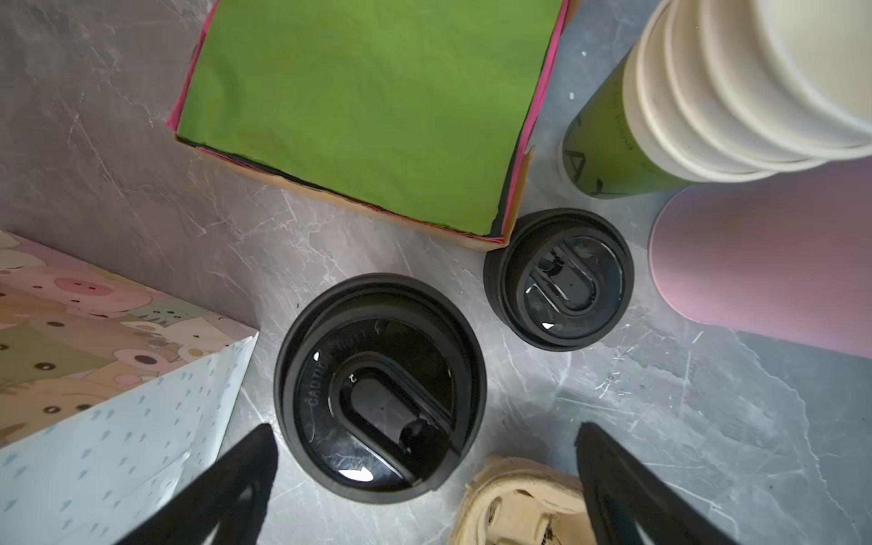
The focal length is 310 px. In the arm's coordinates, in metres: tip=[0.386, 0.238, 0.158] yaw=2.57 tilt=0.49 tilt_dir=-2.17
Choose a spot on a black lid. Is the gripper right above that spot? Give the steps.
Black lid: at (558, 279)
Spot straight below the gripper: (427, 406)
Gap right in the image ~ 0.081 m
Gap up in the image ~ 0.046 m
Image right, in the arm's axes = (cos(yaw), sin(yaw)) = (cos(2.57), sin(2.57)) = (-0.841, 0.541)
Image up, in the arm's axes = (-sin(yaw), cos(yaw)) = (-0.541, -0.841)
Move = gap right * image right + gap up * image up = 0.081 * (-0.841, 0.541) + 0.046 * (-0.541, -0.841) = (-0.093, 0.005) m
Target = tip + move = (0.386, 0.238) + (-0.093, 0.005) = (0.293, 0.243) m
Length of the move = sqrt((-0.093)**2 + 0.005**2) = 0.093 m
Lined up (within 0.02 m)? 0.093 >= 0.02, so no
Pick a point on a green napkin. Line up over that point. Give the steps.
Green napkin: at (374, 97)
Spot straight below the gripper: (427, 406)
Gap right in the image ~ -0.035 m
Gap up in the image ~ 0.155 m
Image right, in the arm's axes = (cos(yaw), sin(yaw)) = (cos(2.57), sin(2.57)) = (-0.841, 0.541)
Image up, in the arm's axes = (-sin(yaw), cos(yaw)) = (-0.541, -0.841)
Move = gap right * image right + gap up * image up = -0.035 * (-0.841, 0.541) + 0.155 * (-0.541, -0.841) = (-0.054, -0.149) m
Target = tip + move = (0.386, 0.238) + (-0.054, -0.149) = (0.332, 0.089) m
Length of the move = sqrt((-0.054)**2 + (-0.149)**2) = 0.158 m
Already lined up (within 0.02 m)? 0.158 >= 0.02, so no
